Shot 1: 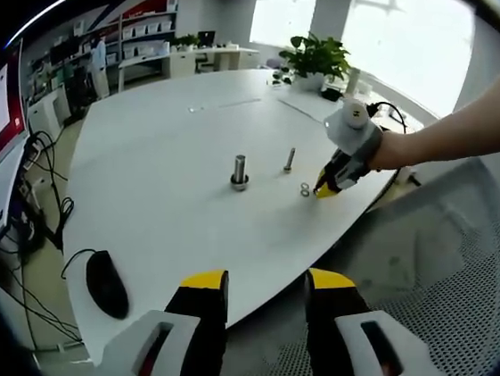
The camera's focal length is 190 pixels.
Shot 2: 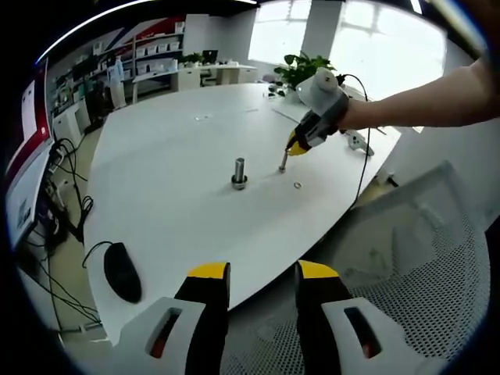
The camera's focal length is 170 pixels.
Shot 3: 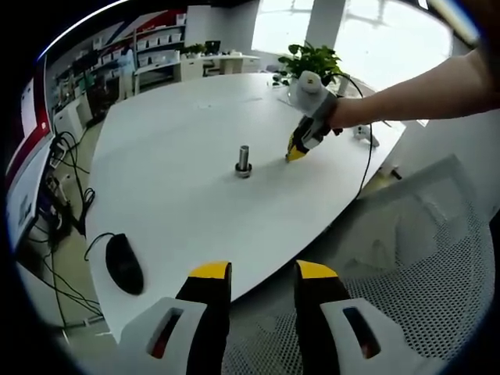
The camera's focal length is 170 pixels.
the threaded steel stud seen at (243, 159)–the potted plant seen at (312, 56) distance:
92 centimetres
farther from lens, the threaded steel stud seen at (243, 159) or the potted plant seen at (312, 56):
the potted plant
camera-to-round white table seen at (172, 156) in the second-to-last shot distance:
40 centimetres
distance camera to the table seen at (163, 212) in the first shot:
31 centimetres
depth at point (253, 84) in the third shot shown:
86 centimetres
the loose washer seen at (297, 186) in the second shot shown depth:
39 centimetres
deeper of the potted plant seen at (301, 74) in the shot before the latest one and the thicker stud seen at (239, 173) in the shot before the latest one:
the potted plant
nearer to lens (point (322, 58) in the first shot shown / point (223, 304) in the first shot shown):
point (223, 304) in the first shot shown
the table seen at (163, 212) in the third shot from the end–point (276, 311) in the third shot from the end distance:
24 centimetres
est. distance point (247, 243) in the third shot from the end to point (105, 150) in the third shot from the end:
48 centimetres
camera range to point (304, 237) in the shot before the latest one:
29 centimetres
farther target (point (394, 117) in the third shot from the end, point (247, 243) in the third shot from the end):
point (394, 117) in the third shot from the end
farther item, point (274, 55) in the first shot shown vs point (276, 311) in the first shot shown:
point (274, 55) in the first shot shown
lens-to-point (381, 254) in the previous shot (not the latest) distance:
20 centimetres
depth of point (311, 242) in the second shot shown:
29 centimetres
